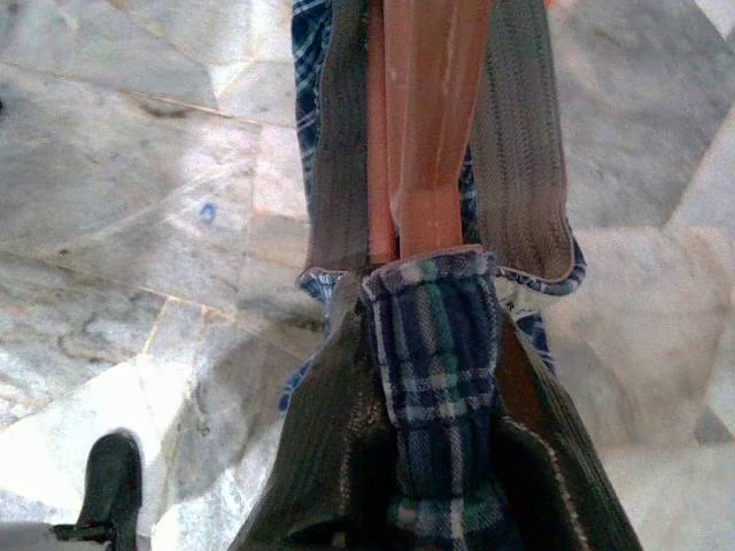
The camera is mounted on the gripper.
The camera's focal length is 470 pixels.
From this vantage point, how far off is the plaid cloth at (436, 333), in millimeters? Approximately 61 mm.
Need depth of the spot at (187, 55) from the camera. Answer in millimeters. Roughly 804 mm from the viewpoint.
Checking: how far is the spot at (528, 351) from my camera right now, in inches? That's 2.8 in.
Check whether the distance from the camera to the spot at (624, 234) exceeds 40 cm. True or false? true
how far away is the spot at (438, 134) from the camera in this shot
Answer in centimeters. It's roughly 7.0 cm from the lens.
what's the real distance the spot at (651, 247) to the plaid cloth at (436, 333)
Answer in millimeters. ~804 mm
